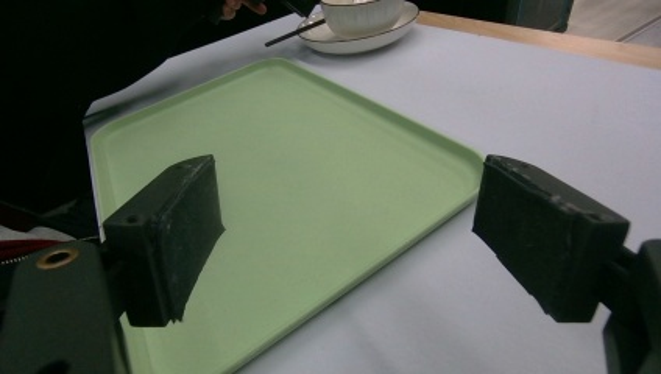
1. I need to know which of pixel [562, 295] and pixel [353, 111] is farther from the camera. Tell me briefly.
Pixel [353, 111] is more distant.
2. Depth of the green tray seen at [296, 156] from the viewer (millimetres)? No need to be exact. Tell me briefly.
About 312 mm.
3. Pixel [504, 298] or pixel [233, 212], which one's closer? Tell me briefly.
It looks like pixel [504, 298] is nearer.
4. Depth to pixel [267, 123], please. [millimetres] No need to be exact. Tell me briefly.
365 mm or so.
